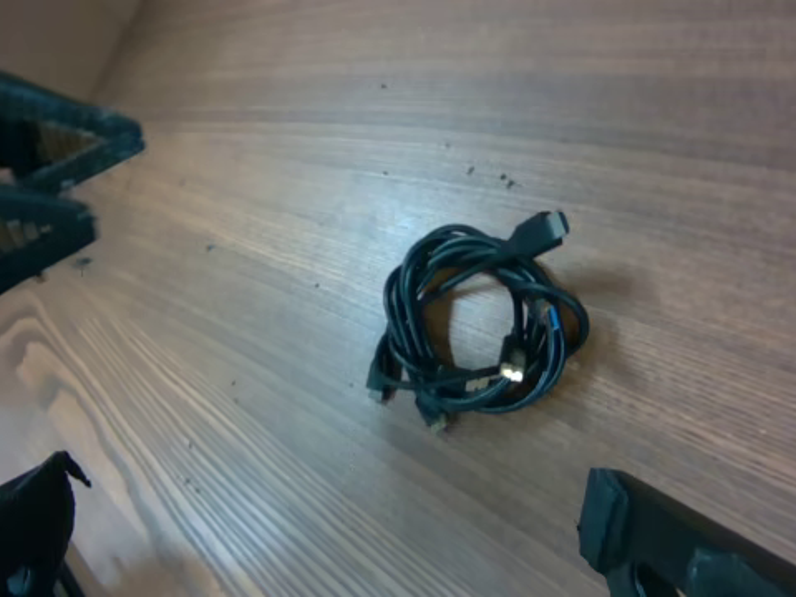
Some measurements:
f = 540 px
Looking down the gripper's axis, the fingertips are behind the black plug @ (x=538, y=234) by 20.7 cm.
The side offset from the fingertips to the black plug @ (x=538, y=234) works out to 10.8 cm to the right.
